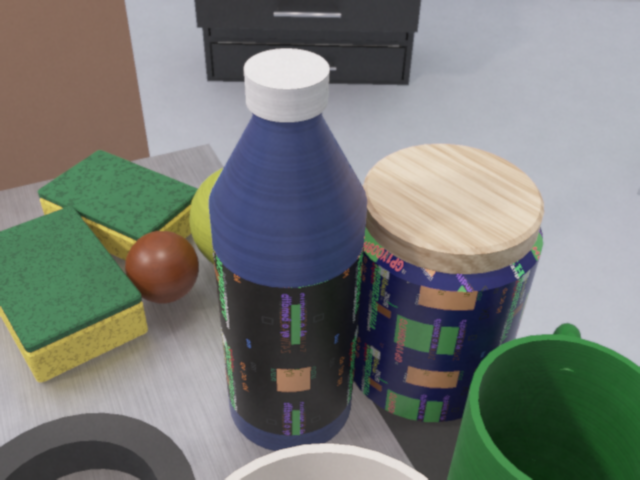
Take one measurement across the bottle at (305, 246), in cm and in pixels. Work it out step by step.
Actual size ~ 6.2 cm
Edge pixels: (213, 256), (364, 241)
Size in the image = sqrt((364 - 213)**2 + (256 - 241)**2) = 152 px
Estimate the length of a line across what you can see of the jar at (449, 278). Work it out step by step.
Actual size ~ 13.8 cm
Edge pixels: (442, 421), (456, 145)
Size in the image = sqrt((456 - 442)**2 + (421 - 145)**2) = 276 px
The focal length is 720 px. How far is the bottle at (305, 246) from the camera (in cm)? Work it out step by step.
Distance from the camera = focal length * actual size / size in the image = 720 * 6.2 / 152 = 29.4 cm
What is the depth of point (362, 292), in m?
0.34
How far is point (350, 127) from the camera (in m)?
2.04
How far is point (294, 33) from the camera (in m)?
2.11
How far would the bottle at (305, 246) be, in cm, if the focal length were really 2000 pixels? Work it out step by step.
Distance from the camera = focal length * actual size / size in the image = 2000 * 6.2 / 152 = 81.6 cm
